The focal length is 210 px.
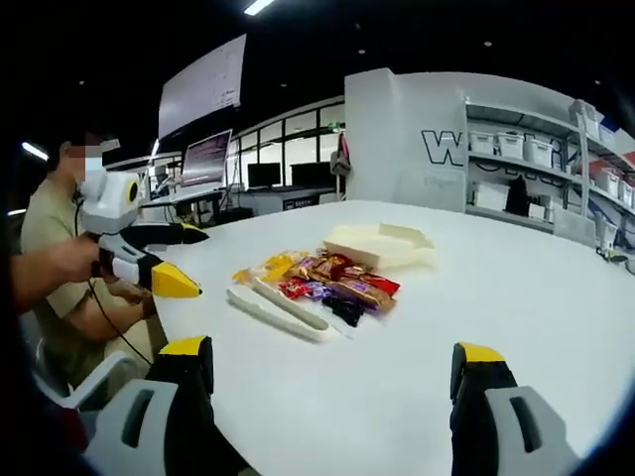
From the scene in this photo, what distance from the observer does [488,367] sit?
6.1 centimetres

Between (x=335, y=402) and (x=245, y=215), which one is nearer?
(x=335, y=402)

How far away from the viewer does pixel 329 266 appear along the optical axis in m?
0.315

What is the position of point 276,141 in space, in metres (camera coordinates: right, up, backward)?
(-1.226, 2.466, -4.222)

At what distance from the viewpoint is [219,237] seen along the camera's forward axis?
1.721ft

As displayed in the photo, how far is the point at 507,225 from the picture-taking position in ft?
2.409

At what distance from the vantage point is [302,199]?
8.180 feet

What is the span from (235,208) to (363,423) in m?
2.901

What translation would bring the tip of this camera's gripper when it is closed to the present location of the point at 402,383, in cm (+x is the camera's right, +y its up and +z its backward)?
(4.5, -4.9, -0.5)

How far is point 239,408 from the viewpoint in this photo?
108mm

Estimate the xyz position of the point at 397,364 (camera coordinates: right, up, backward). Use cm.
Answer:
(5.7, -9.7, -15.2)

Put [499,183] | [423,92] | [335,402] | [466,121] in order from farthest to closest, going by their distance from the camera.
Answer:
1. [423,92]
2. [499,183]
3. [466,121]
4. [335,402]

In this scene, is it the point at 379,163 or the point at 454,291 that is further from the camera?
the point at 379,163

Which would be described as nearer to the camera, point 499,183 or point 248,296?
point 248,296

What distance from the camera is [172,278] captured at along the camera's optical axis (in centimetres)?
14.2

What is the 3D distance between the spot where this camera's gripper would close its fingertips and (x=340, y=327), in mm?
79

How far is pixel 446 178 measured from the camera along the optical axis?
1120 mm

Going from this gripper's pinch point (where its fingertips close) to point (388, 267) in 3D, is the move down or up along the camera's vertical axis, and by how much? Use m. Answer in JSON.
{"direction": "up", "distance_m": 0.026}

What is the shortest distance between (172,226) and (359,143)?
9.449 feet

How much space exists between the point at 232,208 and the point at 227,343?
2810 millimetres

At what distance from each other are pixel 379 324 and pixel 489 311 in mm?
151

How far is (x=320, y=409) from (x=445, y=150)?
2.911 m

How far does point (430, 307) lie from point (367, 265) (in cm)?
12.4

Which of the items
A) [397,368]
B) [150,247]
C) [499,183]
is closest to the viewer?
[397,368]

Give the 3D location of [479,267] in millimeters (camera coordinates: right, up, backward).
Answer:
(286, -34, -327)

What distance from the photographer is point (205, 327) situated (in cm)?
18.9

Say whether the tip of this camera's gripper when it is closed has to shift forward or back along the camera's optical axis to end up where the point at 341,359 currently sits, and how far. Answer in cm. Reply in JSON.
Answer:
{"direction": "forward", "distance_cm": 3.5}
